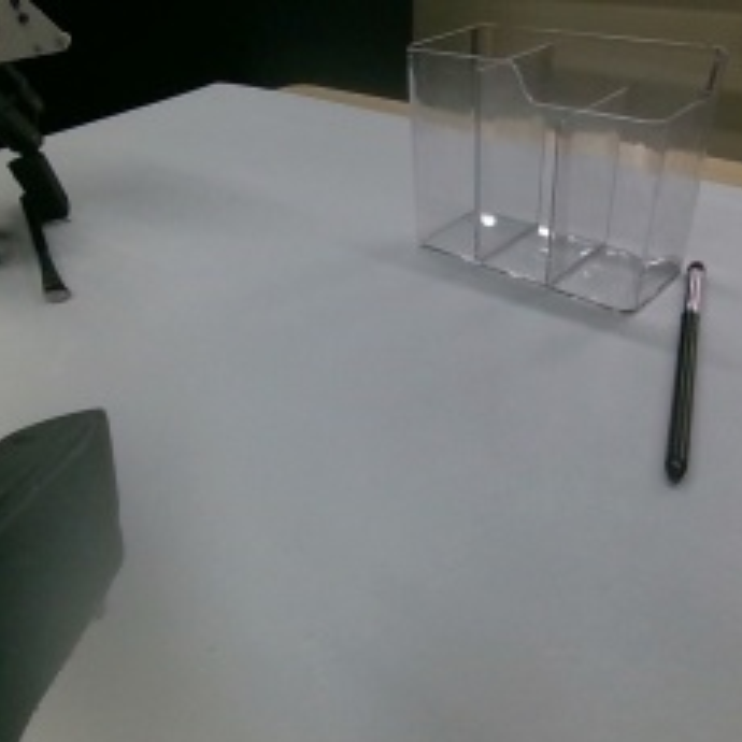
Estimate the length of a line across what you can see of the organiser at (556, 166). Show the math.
Real span ≈ 13.1 cm
Edges: (414, 150), (699, 182)
Apparent span = √((699 − 414)² + (182 − 150)²) = 287 px
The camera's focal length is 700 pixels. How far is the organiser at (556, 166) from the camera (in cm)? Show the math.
Distance = focal length × real span ÷ apparent span = 700 × 13.1 ÷ 287 = 32.0 cm
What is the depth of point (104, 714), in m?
0.180
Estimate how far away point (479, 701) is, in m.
0.176
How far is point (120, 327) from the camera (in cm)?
33.3
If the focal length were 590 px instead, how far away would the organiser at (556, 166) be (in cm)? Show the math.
Distance = focal length × real span ÷ apparent span = 590 × 13.1 ÷ 287 = 26.9 cm
